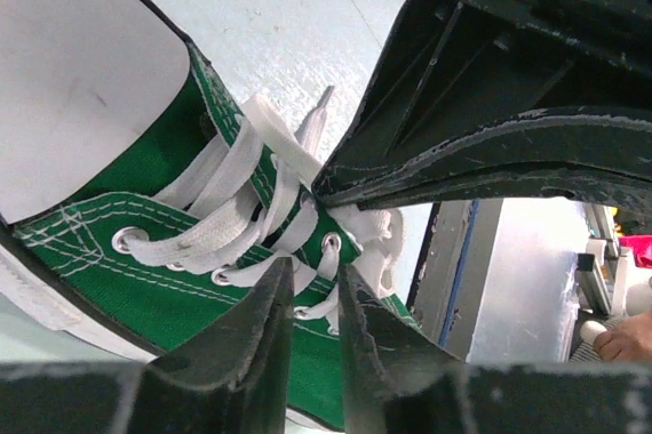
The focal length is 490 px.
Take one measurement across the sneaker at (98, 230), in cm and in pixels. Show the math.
Actual span ≈ 9.1 cm
Edge pixels: (42, 324), (202, 56)
Span in the image = √((202 − 42)² + (324 − 56)²) = 312 px
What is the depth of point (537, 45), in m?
0.117
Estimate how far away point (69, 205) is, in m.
0.124
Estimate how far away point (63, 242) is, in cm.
12.7
